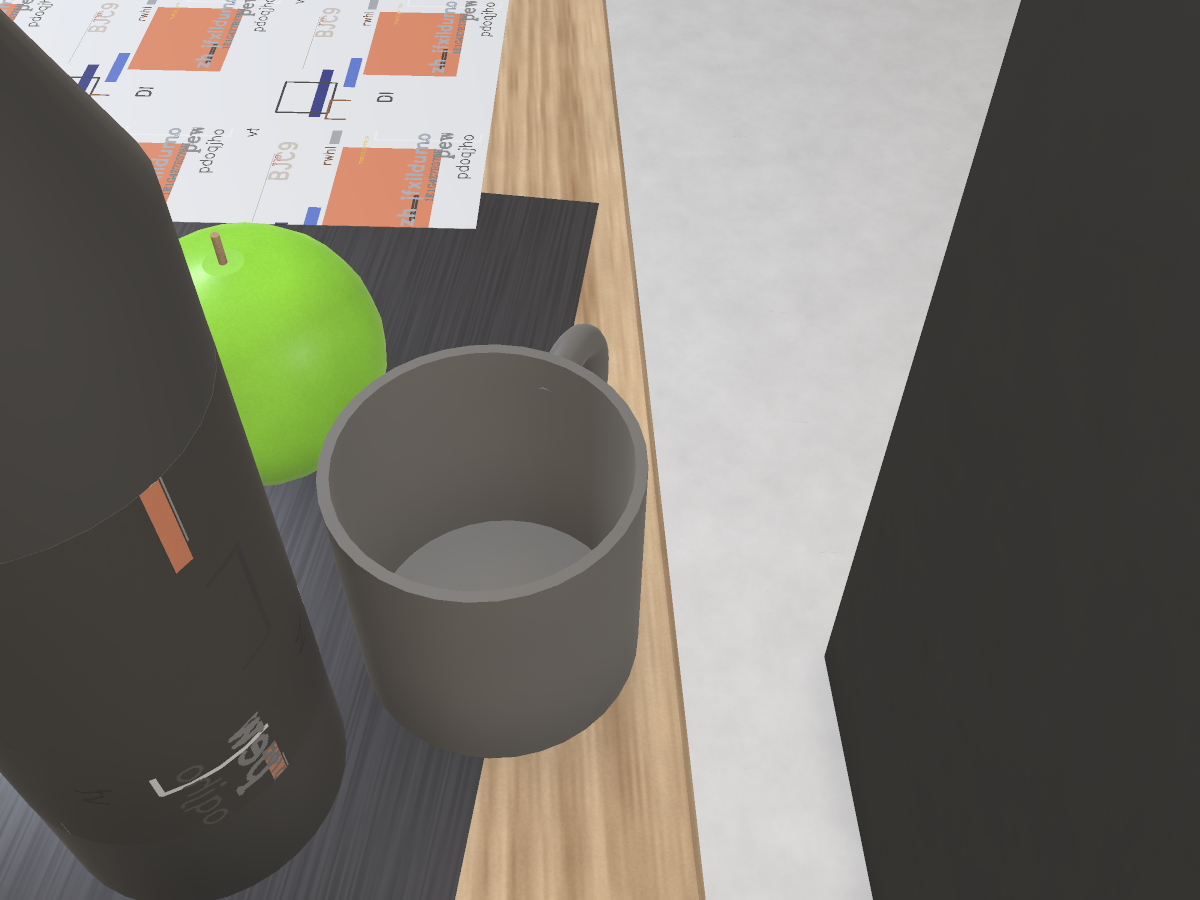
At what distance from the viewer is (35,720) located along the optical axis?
224 mm

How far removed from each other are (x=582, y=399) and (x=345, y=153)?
237mm

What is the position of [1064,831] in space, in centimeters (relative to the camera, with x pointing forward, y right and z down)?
(68.9, 26.8, 22.0)

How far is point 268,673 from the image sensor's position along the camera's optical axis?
258 millimetres

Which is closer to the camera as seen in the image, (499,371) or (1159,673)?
(499,371)

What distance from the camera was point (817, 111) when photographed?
1941mm

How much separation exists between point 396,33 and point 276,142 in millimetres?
95

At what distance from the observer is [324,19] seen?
0.567 meters

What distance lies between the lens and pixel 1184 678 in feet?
1.806

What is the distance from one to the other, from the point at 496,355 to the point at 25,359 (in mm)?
161

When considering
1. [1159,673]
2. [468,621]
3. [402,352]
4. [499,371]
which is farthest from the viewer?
[1159,673]

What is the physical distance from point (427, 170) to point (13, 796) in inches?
11.21

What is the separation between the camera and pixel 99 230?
0.566ft

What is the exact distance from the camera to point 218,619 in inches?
9.12

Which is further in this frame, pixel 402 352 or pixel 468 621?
pixel 402 352

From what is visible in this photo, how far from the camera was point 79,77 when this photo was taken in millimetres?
535

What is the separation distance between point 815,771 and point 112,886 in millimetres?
996

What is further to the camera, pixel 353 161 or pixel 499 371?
pixel 353 161

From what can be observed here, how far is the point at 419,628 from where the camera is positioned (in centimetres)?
28.0

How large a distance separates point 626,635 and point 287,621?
96 millimetres

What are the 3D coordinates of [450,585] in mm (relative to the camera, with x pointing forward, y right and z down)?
(359, -45, 41)

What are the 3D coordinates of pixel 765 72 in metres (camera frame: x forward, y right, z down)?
(2.011, 0.279, -0.637)

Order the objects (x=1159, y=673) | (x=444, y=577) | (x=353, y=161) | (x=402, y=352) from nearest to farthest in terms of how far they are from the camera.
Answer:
(x=444, y=577) → (x=402, y=352) → (x=353, y=161) → (x=1159, y=673)
